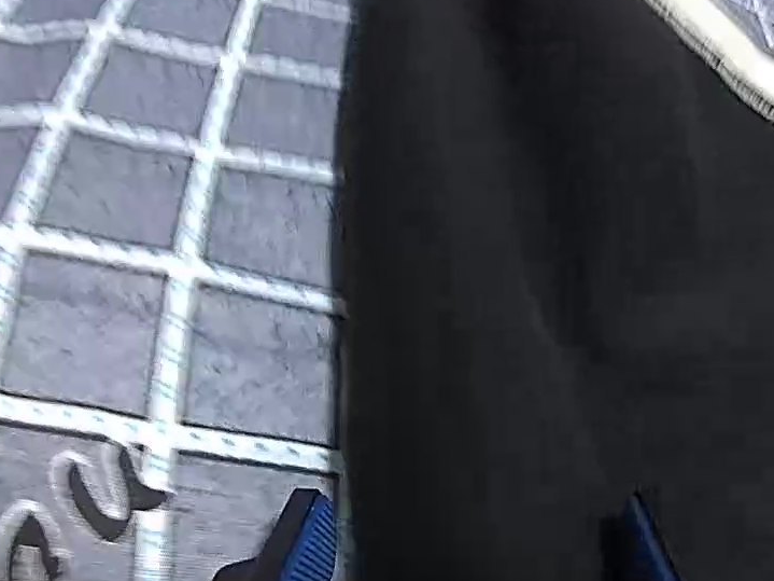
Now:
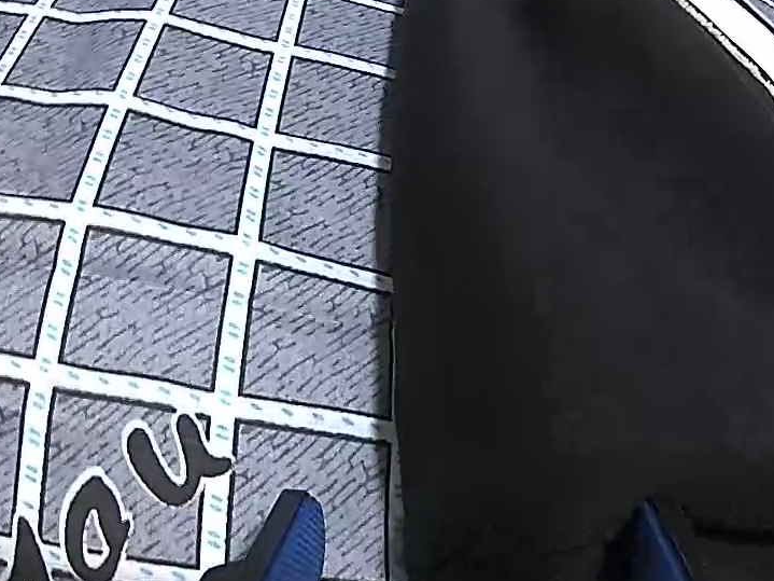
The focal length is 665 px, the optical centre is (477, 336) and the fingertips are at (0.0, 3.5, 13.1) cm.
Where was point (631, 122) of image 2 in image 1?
[595, 121]
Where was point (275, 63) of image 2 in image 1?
[222, 75]
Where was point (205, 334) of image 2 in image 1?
[141, 359]
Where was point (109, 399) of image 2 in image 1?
[41, 429]
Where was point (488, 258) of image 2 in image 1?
[437, 270]
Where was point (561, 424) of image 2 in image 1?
[529, 441]
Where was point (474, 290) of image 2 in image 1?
[422, 305]
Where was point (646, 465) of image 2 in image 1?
[620, 481]
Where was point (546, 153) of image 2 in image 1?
[503, 157]
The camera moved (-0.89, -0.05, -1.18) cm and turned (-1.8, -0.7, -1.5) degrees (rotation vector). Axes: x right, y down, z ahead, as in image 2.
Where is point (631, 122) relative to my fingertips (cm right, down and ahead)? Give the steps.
Same point in image 1: (595, 121)
Lens distortion: too large to triangulate
Depth by eye ≈ 18.1 cm
Right of the camera ≈ 4.4 cm
Down from the camera ≈ -6.2 cm
Offset = (right, down, depth) - fingertips = (4.4, -6.2, 18.1) - (0.0, 3.5, 13.1) = (4.4, -9.7, 5.0) cm
Would closing now pinch that exact spot? no
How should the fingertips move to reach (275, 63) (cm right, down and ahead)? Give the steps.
Same point in image 1: (222, 75)
Lens distortion: too large to triangulate
Depth by eye ≈ 18.8 cm
Right of the camera ≈ -6.3 cm
Down from the camera ≈ -8.5 cm
Offset = (right, down, depth) - fingertips = (-6.3, -8.5, 18.8) - (0.0, 3.5, 13.1) = (-6.3, -12.0, 5.7) cm
Would closing now pinch that exact spot? no
